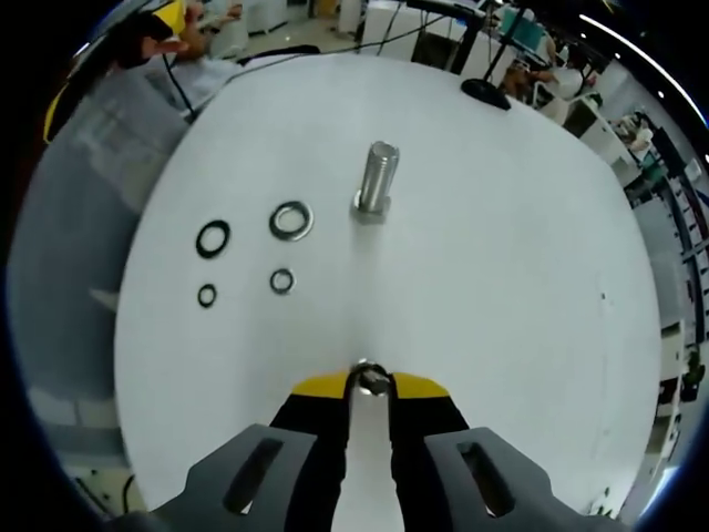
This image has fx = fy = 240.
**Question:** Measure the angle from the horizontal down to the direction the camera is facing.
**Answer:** 69°

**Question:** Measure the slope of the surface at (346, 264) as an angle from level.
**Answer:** 0°

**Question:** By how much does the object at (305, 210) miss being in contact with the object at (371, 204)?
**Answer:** 1.2 inches

